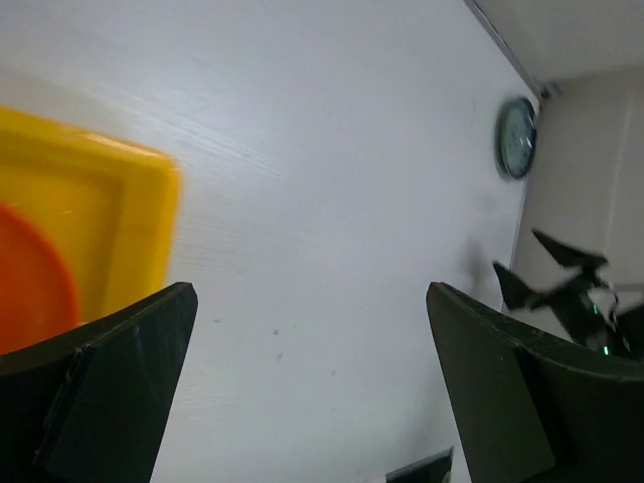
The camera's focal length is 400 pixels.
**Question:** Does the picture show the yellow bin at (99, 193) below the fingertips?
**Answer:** No.

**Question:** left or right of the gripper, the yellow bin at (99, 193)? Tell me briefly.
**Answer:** For the yellow bin, it's left.

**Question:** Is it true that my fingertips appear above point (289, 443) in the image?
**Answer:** Yes.

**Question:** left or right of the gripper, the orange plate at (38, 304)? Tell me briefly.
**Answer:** For the orange plate at (38, 304), it's left.

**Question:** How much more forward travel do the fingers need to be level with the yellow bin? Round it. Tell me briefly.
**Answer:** 12 cm from the fingertips.

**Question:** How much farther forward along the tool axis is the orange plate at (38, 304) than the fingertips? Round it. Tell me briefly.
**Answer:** Approx. 4 cm.

